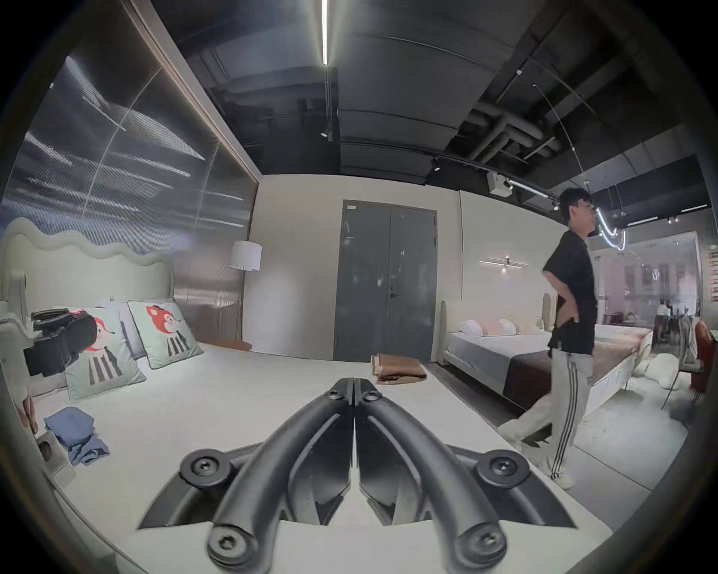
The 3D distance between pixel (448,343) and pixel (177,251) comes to 3322 mm.
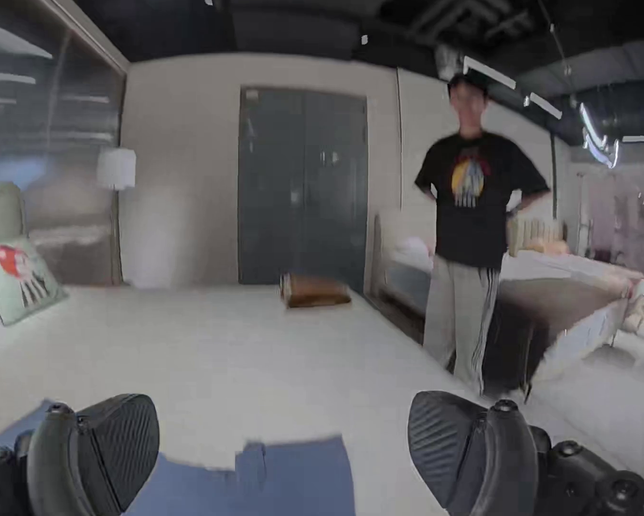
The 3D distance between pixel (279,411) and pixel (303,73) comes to 3269 mm.
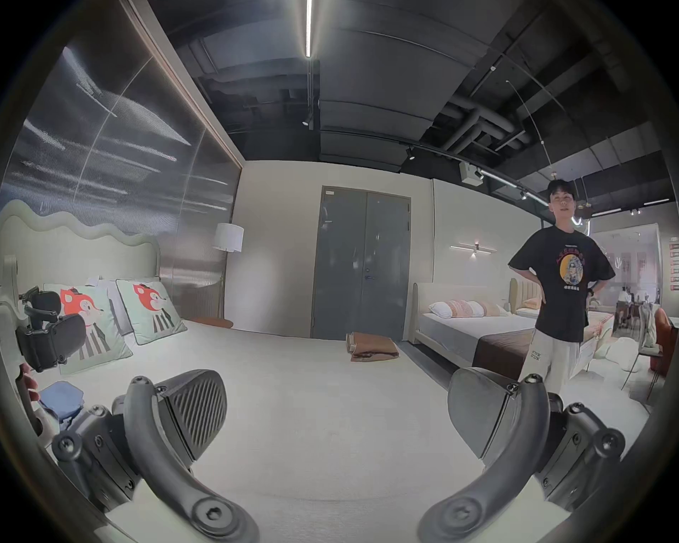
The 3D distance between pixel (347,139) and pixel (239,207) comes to 1921 mm.
